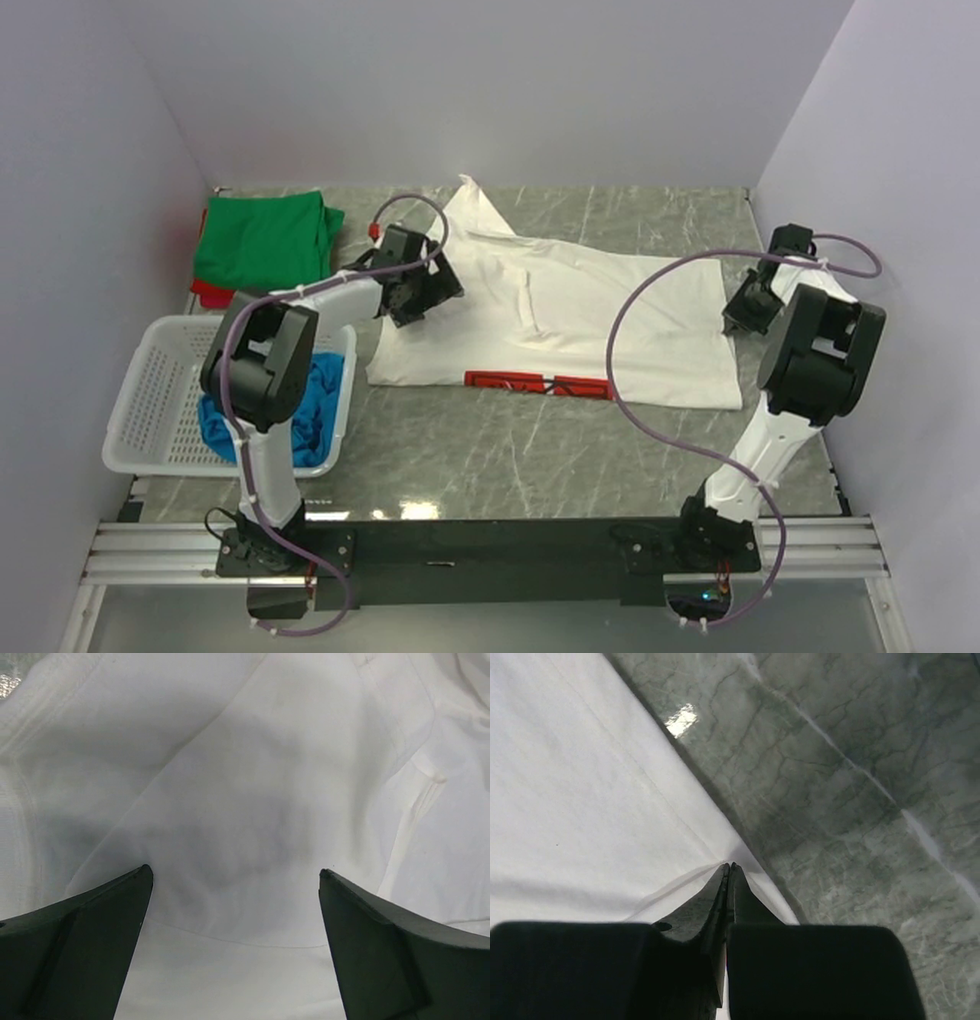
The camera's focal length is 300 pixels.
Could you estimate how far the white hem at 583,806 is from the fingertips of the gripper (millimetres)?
81
